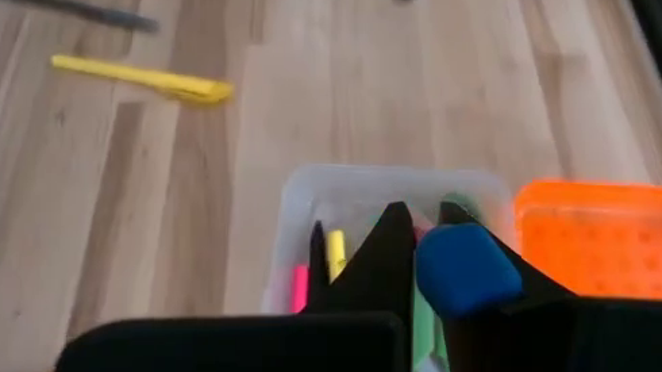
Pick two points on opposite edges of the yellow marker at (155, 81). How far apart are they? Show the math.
Actual size ~ 13.3 cm
Endpoints: (53, 63), (229, 95)
Size in the image = sqrt((229 - 53)**2 + (95 - 63)**2) = 179 px
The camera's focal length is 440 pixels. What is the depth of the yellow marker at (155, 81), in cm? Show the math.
Depth = focal length * actual size / size in the image = 440 * 13.3 / 179 = 32.7 cm
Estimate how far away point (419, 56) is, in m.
0.33
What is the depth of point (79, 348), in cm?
3.4
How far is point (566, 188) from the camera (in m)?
0.27
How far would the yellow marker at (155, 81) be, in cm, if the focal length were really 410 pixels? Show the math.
Depth = focal length * actual size / size in the image = 410 * 13.3 / 179 = 30.5 cm
